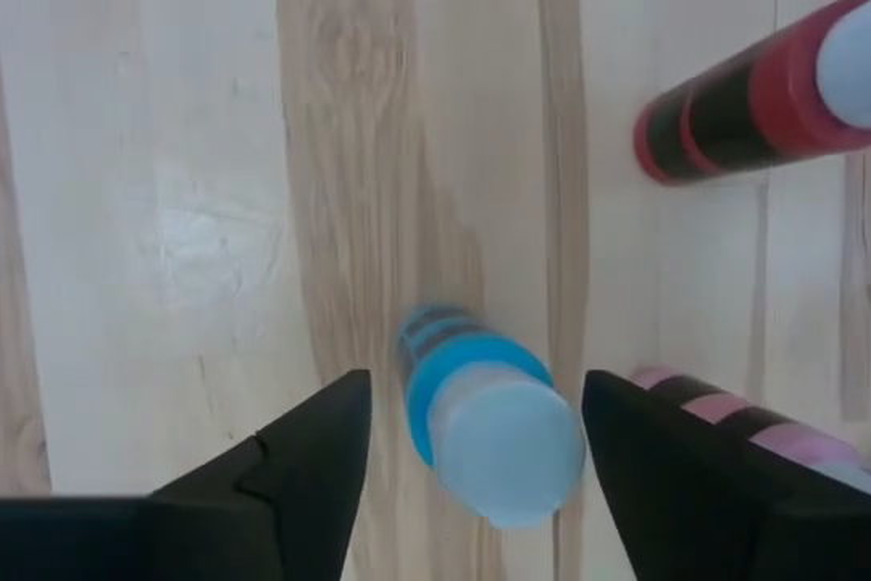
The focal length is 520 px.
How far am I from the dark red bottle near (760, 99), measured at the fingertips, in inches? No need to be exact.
4
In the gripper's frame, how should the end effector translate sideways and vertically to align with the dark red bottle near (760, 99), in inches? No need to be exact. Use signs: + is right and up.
3, 2
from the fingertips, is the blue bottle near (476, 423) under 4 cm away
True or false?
true
